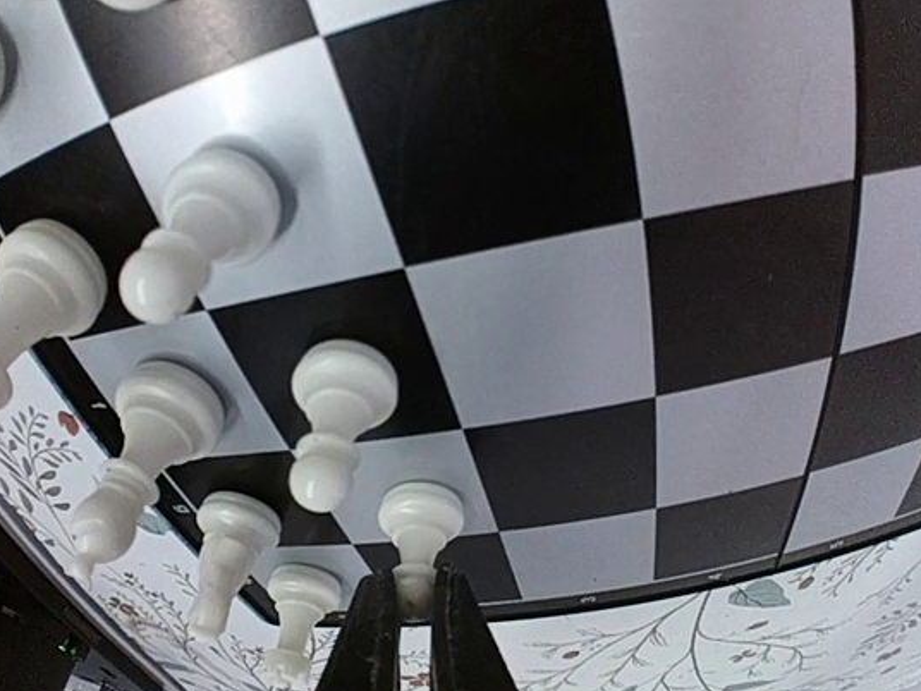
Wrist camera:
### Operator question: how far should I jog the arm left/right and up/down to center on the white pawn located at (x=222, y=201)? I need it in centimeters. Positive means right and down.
-2.3, -6.9

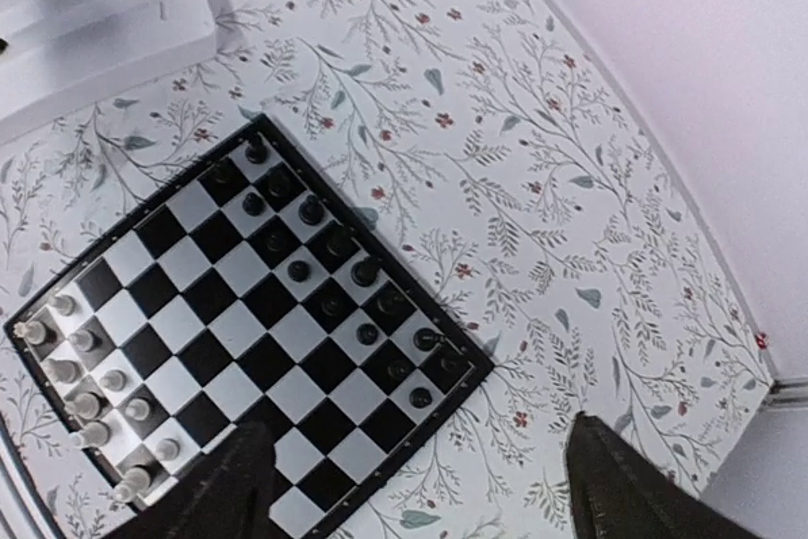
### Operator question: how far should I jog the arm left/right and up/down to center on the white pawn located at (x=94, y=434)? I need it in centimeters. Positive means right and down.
-22.7, 16.3

